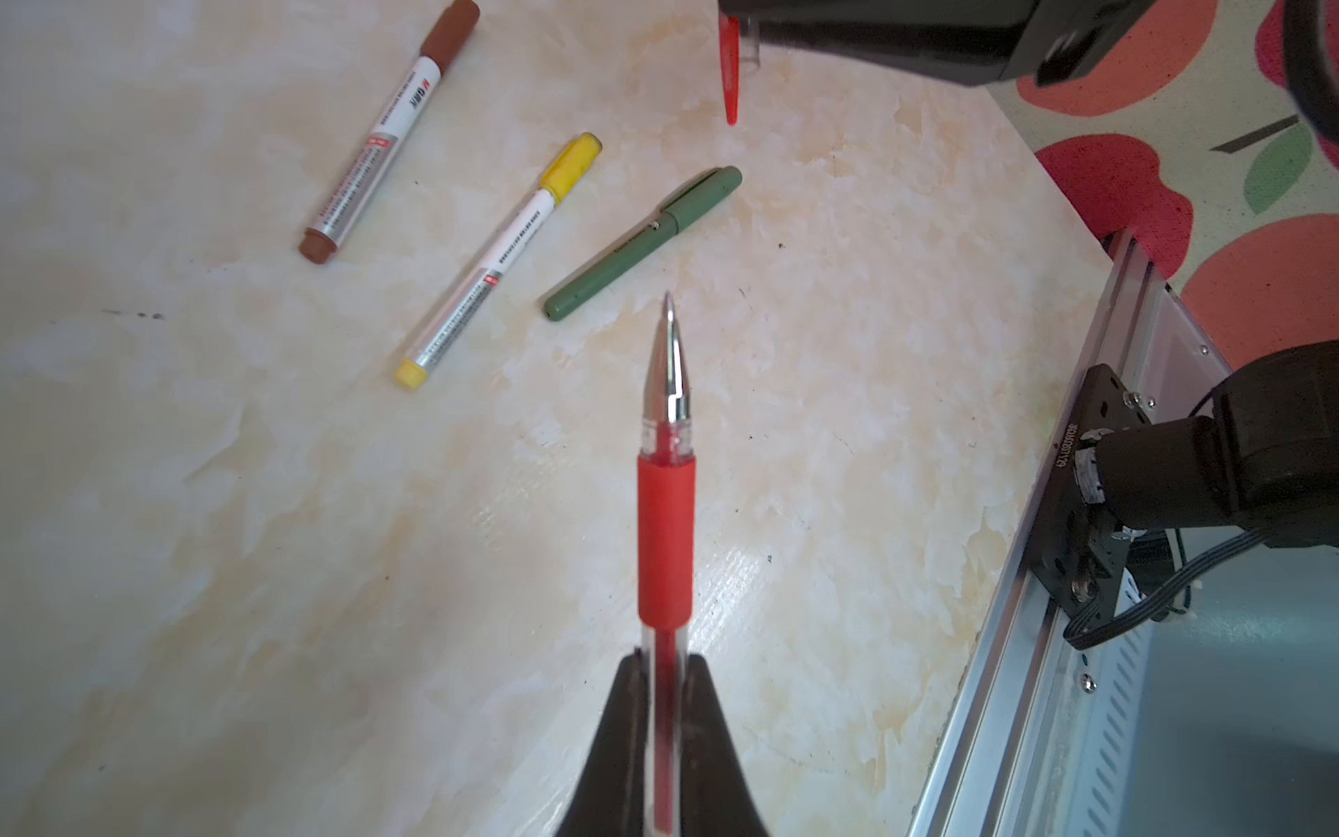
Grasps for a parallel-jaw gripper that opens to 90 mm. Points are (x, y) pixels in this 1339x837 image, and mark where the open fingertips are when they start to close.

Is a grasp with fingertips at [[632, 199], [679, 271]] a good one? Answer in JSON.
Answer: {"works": true}

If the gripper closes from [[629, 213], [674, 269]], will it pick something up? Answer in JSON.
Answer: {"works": true}

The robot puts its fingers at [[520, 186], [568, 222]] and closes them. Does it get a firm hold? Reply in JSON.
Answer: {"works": true}

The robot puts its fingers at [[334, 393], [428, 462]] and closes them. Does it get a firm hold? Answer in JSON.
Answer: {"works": false, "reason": "misses"}

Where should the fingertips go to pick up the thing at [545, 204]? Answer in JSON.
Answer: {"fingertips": [[477, 225], [542, 272]]}

